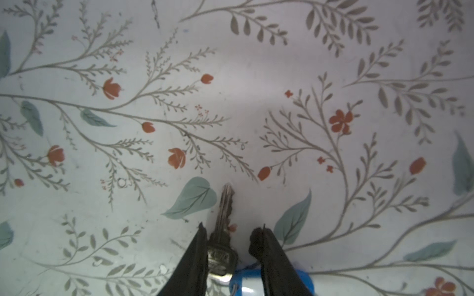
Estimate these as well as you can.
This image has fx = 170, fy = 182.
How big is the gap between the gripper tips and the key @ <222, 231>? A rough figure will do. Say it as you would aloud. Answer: Eight millimetres
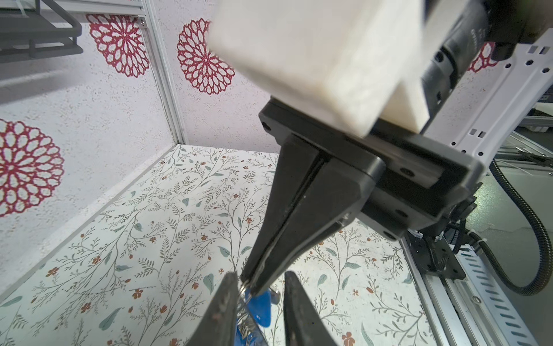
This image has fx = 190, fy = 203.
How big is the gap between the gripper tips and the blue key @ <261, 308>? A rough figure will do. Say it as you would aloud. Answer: Twenty-nine millimetres
